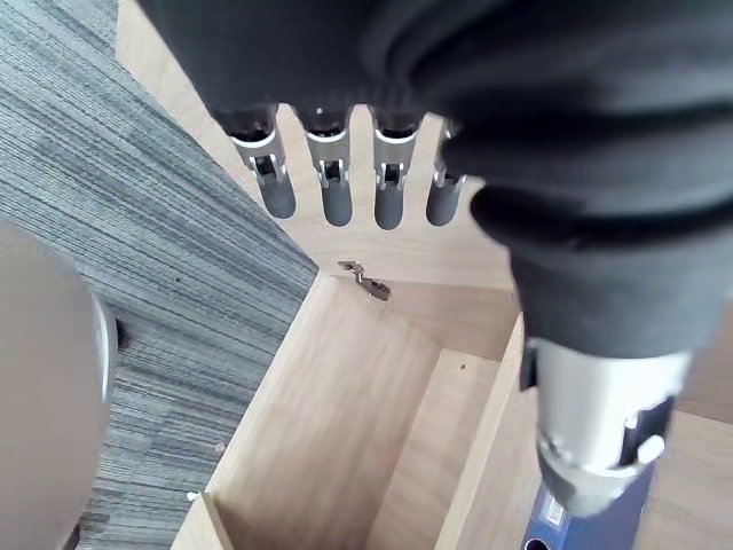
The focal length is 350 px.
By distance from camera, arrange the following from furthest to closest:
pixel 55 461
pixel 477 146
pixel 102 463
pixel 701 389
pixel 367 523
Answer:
pixel 367 523 > pixel 102 463 > pixel 701 389 > pixel 55 461 > pixel 477 146

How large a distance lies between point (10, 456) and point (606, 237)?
24.3 cm

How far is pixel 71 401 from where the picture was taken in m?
0.190

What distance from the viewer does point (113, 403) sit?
0.505 metres

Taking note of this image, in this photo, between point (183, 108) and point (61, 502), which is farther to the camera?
point (183, 108)

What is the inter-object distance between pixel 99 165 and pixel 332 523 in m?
0.713

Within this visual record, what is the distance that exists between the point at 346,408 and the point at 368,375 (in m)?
0.075

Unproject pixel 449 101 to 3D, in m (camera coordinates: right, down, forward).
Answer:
(0.011, -0.027, 0.052)

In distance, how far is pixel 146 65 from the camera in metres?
0.407

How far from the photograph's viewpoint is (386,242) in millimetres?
421

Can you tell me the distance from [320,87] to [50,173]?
573mm

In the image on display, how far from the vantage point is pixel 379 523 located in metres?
0.711

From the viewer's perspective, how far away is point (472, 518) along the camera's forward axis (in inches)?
11.33

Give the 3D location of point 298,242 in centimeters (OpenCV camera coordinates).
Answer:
(-13.7, -7.5, 60.5)

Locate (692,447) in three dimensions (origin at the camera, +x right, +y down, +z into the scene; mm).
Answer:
(422, 217, 463)

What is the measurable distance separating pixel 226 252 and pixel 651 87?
0.616 m

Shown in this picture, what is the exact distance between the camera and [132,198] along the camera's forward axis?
19.68 inches

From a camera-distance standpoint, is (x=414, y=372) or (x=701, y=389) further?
(x=414, y=372)

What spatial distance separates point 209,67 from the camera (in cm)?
6.1

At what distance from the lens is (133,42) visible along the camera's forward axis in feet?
1.247

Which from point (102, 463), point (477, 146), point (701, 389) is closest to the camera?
point (477, 146)

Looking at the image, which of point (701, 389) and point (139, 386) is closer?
point (701, 389)

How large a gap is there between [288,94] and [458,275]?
339 millimetres
